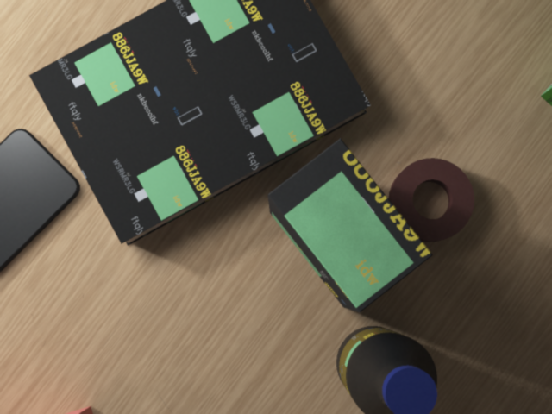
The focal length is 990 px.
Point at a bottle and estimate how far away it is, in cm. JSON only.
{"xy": [387, 372], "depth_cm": 59.8}
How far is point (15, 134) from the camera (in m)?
0.809
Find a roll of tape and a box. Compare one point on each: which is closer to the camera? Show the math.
Roll of tape: pixel (454, 191), depth ≈ 79.3 cm
Box: pixel (347, 228), depth ≈ 64.3 cm
Depths: 64.3 < 79.3
Closer: box
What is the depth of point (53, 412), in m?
0.799
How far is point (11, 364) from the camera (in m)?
0.802
